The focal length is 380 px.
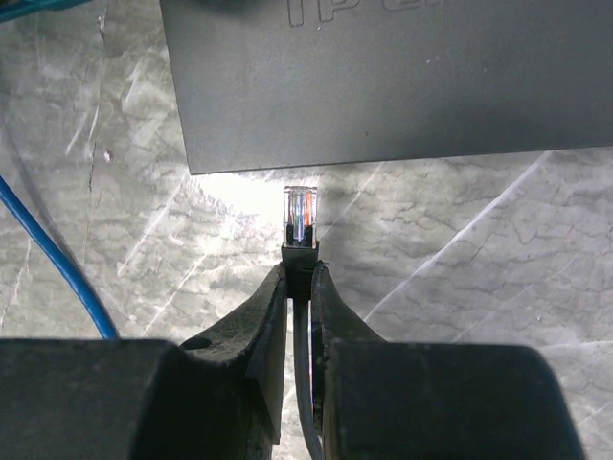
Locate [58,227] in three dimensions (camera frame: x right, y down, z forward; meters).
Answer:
(-0.131, 0.000, 0.192)

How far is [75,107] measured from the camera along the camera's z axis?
6.72 inches

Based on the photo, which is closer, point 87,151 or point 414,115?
point 414,115

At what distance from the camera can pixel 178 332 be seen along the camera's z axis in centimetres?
19.4

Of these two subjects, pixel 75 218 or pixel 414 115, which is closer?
pixel 414 115

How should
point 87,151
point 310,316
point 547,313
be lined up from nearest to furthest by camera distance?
point 310,316, point 547,313, point 87,151

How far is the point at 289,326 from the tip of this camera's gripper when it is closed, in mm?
41

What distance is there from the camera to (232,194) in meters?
0.17

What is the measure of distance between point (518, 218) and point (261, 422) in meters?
0.12

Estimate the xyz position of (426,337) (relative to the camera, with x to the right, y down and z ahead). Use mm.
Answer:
(50, 48, 165)

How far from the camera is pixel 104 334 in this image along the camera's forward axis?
0.662 ft

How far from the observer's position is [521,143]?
0.14m

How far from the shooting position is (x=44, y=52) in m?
0.17

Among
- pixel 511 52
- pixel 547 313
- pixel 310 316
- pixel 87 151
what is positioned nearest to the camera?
pixel 310 316

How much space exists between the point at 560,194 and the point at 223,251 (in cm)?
14.0

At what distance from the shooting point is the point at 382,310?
0.17 meters

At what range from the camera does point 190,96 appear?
0.514 ft

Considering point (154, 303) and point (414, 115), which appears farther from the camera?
point (154, 303)

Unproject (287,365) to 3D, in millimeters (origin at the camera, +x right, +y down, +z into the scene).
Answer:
(-3, 15, 41)

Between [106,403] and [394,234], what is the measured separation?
13.5 centimetres

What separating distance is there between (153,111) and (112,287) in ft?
0.31

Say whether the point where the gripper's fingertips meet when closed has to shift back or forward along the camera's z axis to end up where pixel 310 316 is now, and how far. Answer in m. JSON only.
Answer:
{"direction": "back", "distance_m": 0.058}

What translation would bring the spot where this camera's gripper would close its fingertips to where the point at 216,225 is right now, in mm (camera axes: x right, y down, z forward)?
(-39, -19, 23)

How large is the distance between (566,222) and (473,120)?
0.05 metres

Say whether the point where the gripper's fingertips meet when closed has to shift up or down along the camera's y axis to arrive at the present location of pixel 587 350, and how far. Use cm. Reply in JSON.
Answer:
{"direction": "down", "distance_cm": 3.1}

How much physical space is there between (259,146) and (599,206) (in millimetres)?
131

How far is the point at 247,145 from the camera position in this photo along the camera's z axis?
158mm
